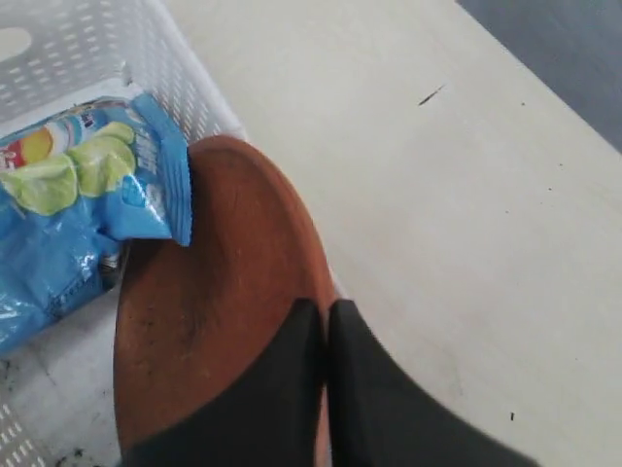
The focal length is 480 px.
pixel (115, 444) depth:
23.8 cm
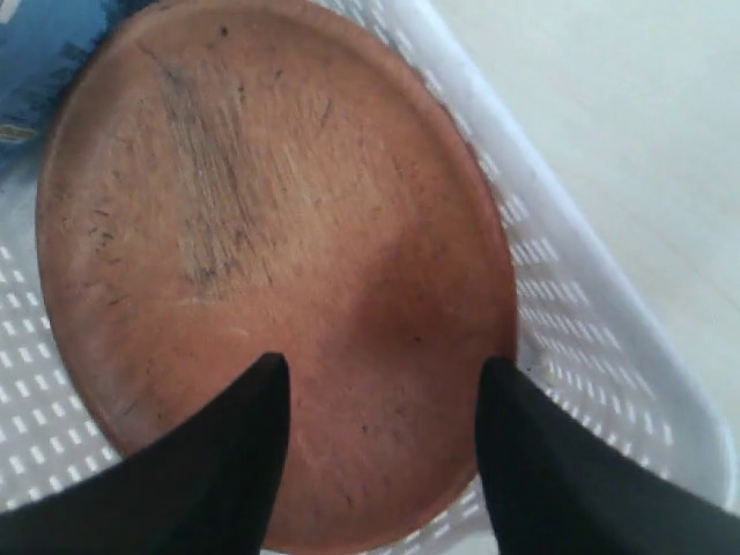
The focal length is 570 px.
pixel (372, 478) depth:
14.6 cm
